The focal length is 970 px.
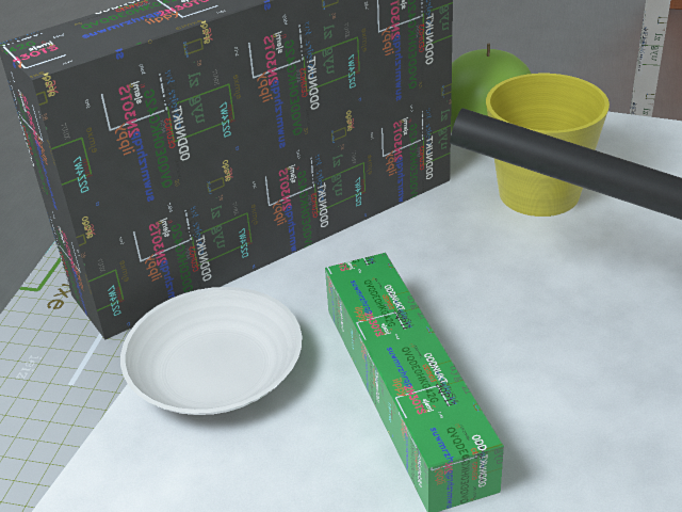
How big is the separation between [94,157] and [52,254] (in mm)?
176

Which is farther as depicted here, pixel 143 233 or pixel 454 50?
pixel 454 50

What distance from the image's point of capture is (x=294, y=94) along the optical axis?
62.8cm

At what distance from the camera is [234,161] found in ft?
2.054

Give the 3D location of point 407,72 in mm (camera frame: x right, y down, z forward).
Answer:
(47, -129, 676)

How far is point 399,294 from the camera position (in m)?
0.596

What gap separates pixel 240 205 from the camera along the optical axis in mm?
647

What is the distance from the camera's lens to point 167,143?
58.9 cm

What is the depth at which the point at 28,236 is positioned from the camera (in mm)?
1944

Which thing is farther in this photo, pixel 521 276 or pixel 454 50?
pixel 454 50

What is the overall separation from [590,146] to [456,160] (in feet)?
0.429

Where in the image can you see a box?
(413, 385)

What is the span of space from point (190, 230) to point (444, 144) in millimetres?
217

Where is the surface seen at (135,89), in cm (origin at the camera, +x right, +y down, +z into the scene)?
(-11.9, -9.7, 55.8)

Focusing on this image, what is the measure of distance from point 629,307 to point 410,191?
7.50 inches

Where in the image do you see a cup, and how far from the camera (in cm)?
(546,112), 73.6 cm

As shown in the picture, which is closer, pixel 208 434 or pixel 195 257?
pixel 208 434

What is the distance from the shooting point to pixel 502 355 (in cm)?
60.5

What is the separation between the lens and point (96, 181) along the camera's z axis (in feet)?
1.879

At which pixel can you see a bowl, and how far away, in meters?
[211, 350], 0.618 meters
